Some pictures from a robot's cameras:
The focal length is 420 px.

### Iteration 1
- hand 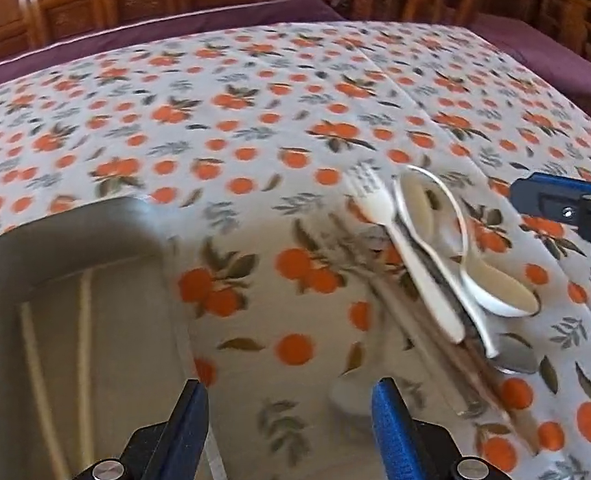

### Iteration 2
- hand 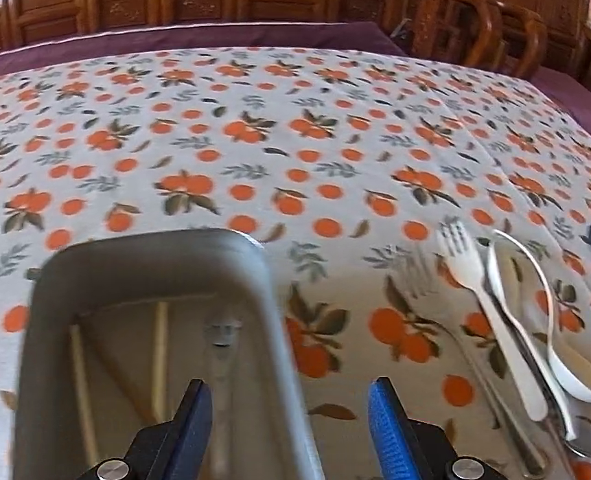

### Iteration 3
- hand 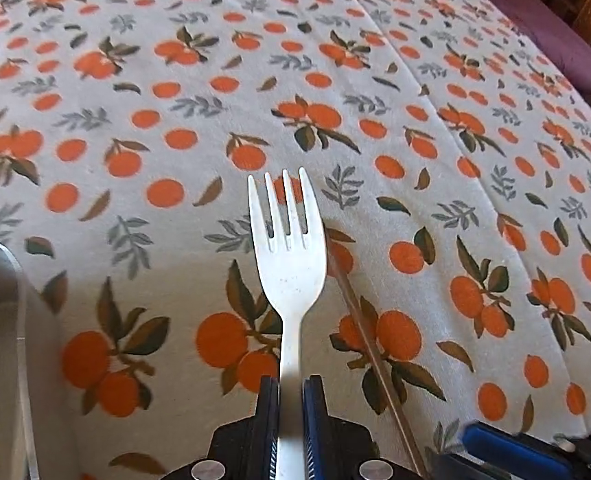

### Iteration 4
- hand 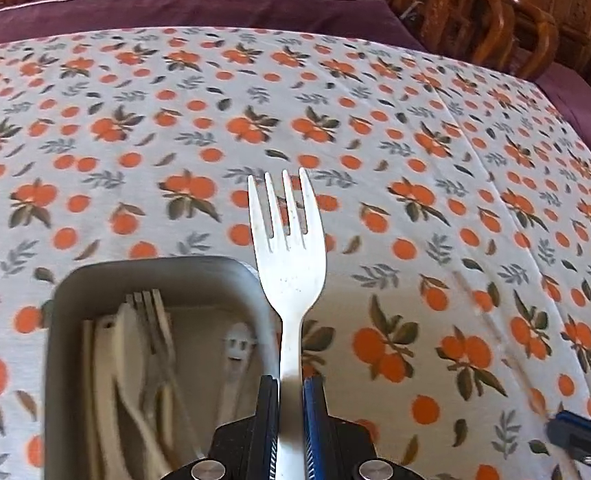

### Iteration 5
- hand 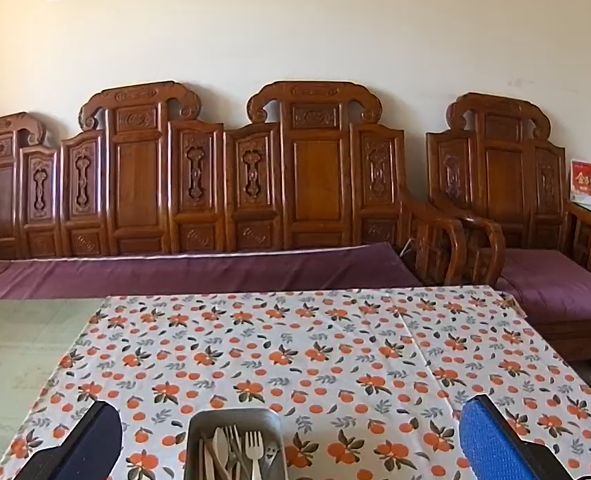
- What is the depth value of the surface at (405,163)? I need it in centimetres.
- about 163 cm
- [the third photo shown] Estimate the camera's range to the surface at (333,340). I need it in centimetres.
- about 20 cm
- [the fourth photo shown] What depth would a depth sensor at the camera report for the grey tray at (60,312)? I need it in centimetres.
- about 20 cm
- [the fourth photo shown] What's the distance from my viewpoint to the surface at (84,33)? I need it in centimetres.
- about 52 cm
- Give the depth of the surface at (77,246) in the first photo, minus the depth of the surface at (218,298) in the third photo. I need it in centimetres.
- 5 cm
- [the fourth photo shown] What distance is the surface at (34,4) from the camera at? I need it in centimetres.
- about 88 cm
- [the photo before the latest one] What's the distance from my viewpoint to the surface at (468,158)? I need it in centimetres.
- about 45 cm
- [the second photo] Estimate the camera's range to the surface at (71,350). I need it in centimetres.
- about 21 cm
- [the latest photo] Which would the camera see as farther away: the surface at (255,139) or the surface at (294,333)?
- the surface at (255,139)
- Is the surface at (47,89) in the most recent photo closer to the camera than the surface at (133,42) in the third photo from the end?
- no
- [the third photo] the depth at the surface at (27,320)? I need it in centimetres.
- about 13 cm
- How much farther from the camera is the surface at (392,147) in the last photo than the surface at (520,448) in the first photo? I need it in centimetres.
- 141 cm
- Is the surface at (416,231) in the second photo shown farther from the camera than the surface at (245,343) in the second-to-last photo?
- yes
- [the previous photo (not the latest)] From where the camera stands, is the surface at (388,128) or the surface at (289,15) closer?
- the surface at (388,128)
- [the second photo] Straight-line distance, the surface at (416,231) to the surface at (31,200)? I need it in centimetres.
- about 32 cm
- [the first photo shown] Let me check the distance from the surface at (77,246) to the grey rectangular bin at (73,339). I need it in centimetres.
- about 6 cm
